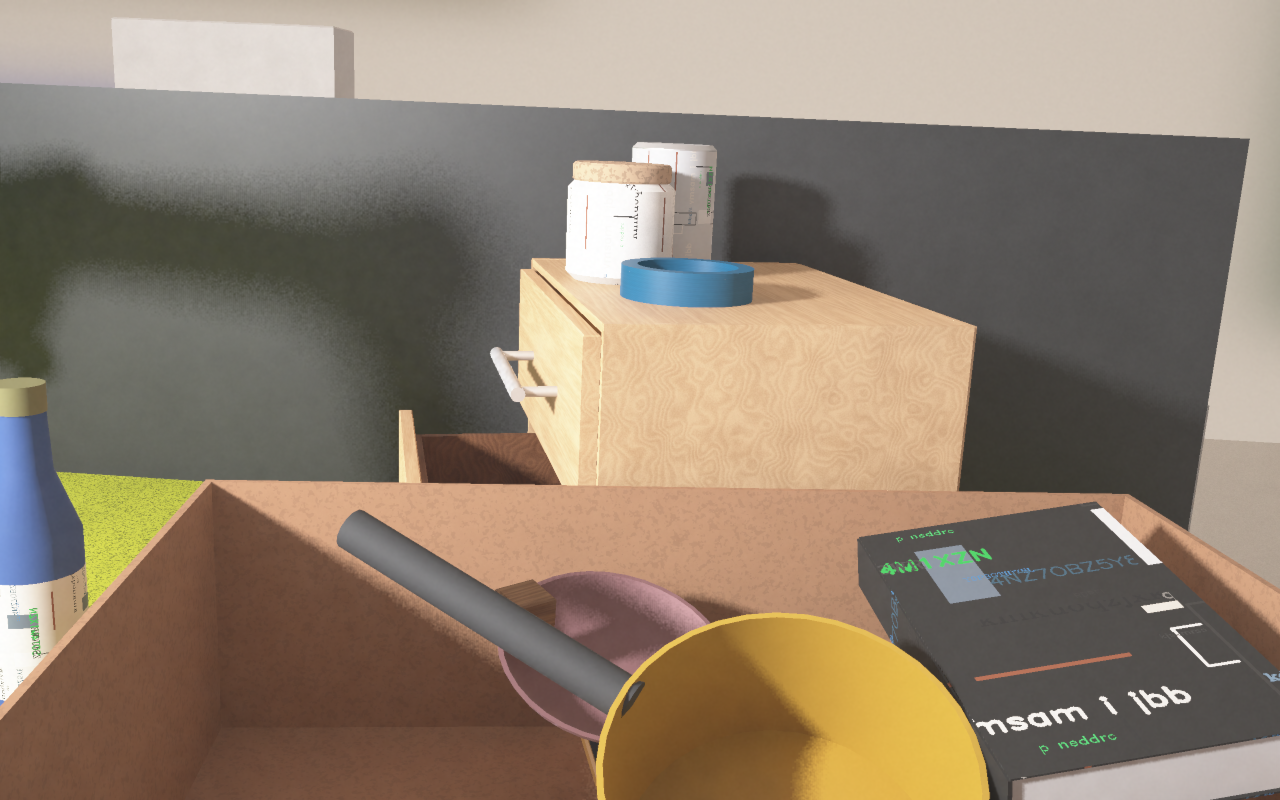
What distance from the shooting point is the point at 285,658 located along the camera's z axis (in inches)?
29.79

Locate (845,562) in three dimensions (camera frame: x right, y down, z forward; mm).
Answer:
(136, 107, 776)

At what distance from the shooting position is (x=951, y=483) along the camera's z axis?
0.829 metres

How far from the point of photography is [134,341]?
124.2 cm

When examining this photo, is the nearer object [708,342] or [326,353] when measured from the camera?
[708,342]

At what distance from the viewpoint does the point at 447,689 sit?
772 millimetres

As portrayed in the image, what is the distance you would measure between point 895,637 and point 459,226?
0.711 metres

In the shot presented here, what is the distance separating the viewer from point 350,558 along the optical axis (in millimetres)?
745

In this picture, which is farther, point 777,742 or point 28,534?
point 28,534

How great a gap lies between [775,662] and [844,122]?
0.687m

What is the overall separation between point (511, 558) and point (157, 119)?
2.319ft

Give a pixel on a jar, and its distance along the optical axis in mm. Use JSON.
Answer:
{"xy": [617, 217], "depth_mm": 918}

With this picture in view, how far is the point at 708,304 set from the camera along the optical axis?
838mm

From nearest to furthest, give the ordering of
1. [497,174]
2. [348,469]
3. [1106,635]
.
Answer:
[1106,635] → [497,174] → [348,469]

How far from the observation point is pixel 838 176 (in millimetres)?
1152

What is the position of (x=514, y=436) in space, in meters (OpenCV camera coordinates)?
(-0.118, 0.034, 1.105)

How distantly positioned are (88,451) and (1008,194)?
3.277 ft

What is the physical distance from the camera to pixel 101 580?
3.271ft
